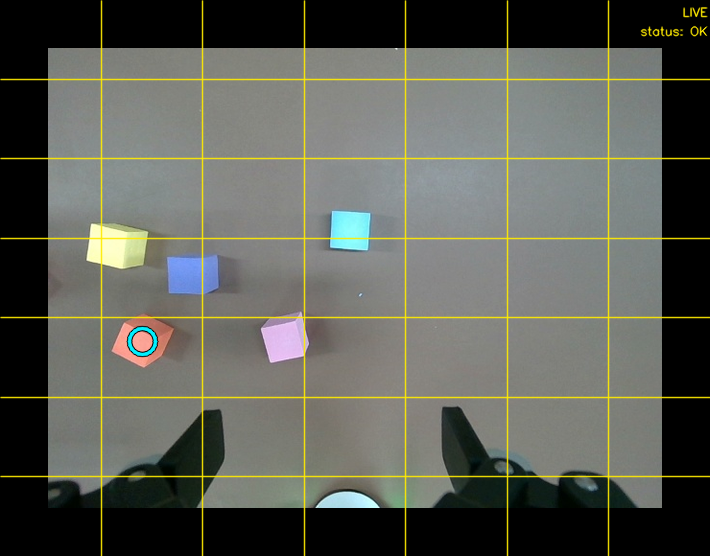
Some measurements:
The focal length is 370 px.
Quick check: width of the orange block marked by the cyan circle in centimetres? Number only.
8.1
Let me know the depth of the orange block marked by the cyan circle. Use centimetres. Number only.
61.9
